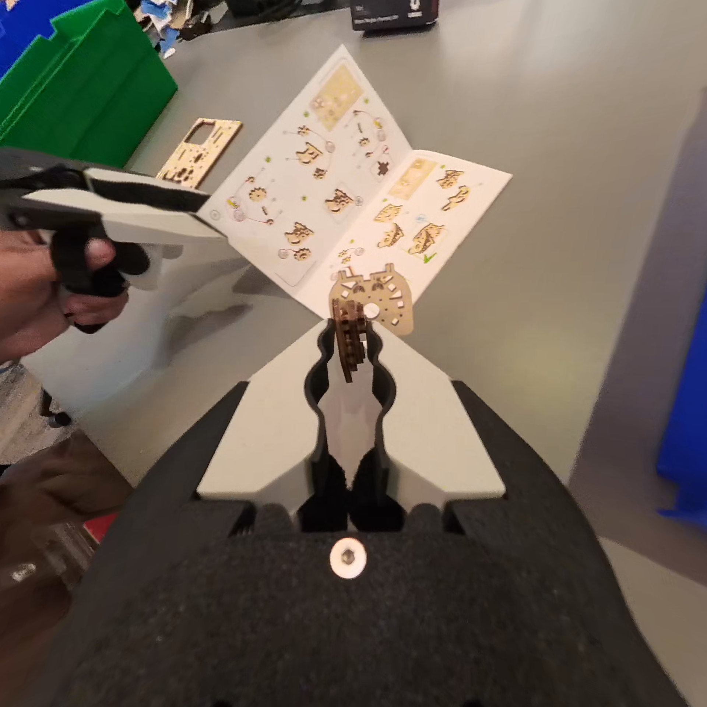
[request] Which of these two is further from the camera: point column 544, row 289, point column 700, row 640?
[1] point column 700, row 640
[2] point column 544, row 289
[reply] 2
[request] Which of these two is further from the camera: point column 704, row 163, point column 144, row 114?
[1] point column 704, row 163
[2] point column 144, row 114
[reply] 2
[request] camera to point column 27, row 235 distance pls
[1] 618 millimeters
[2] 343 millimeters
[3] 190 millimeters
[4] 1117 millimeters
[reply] 3
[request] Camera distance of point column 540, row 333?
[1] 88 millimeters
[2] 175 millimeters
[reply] 2
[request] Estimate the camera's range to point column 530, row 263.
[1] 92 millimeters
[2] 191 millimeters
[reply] 2
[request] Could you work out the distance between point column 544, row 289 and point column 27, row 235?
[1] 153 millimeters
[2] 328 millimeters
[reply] 2
